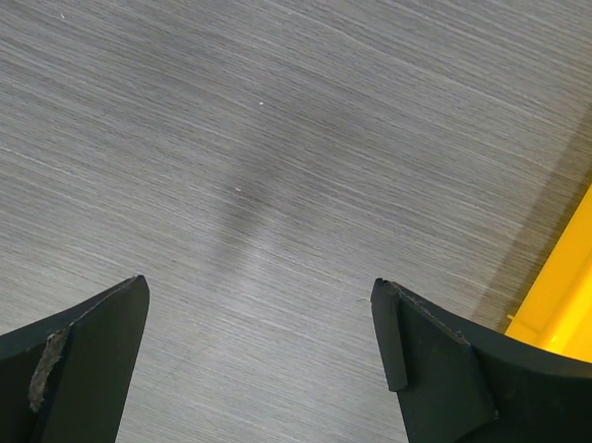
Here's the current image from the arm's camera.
required lateral move for the yellow tray at pixel column 552, row 320 - Right
the yellow tray at pixel column 552, row 320 camera distance - 25 centimetres
